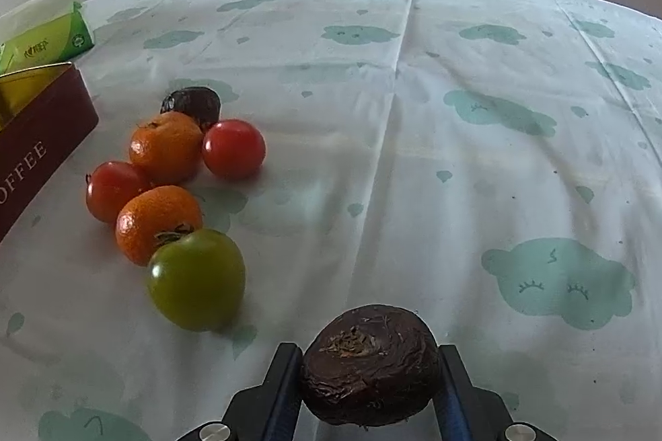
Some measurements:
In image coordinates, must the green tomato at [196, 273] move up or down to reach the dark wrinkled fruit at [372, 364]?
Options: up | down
down
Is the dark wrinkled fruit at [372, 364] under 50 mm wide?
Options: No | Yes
Yes
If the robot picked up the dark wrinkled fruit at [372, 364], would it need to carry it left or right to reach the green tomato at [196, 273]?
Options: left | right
left
